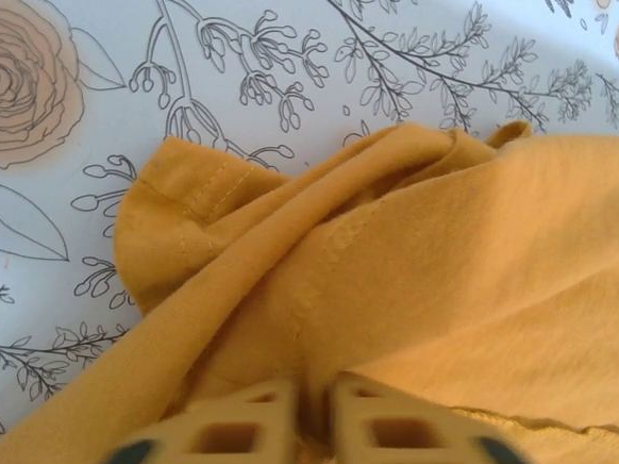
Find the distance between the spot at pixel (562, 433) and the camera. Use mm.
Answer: Around 138 mm.
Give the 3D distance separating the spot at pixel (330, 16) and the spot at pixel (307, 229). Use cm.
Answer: 6.9 cm
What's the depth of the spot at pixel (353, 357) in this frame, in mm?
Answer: It's about 89 mm away.
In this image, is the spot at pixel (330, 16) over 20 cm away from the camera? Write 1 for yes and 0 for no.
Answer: 0
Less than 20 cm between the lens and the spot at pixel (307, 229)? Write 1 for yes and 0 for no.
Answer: 1
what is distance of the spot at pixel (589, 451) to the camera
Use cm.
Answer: It's about 14.9 cm away.
